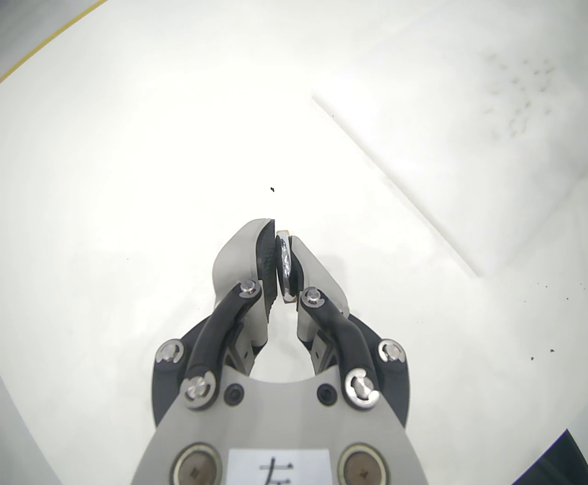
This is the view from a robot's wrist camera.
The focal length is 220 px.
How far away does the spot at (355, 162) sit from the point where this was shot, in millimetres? About 174 mm.
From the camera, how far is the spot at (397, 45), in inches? About 7.2 in.
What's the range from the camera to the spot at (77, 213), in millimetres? About 181 mm.
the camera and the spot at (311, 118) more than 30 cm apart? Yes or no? No.
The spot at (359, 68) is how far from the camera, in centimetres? About 18.2 cm.
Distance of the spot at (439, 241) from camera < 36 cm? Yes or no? Yes.
